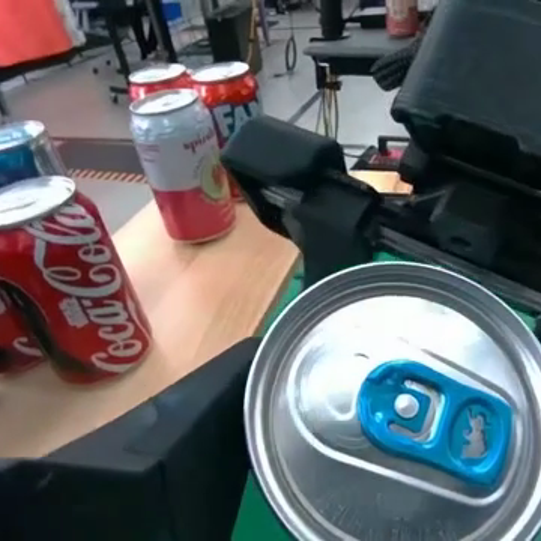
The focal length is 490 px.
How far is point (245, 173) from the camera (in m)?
0.171
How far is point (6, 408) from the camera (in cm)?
30.4
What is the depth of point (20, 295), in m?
0.262
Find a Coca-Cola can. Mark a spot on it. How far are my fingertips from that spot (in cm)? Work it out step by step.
Where the fingertips would meet: pixel (386, 360), depth ≈ 11.0 cm
Coca-Cola can: pixel (44, 247), depth ≈ 25.1 cm
Ahead = object depth - fingertip depth = 25.1 - 11.0 = 14.1 cm
Right of the fingertips ≈ -16.4 cm
Down from the fingertips ≈ -3.3 cm
Distance = √(ahead² + right² + down²) = √(14.1² + (-16.4)² + (-3.3)²) = 21.9 cm
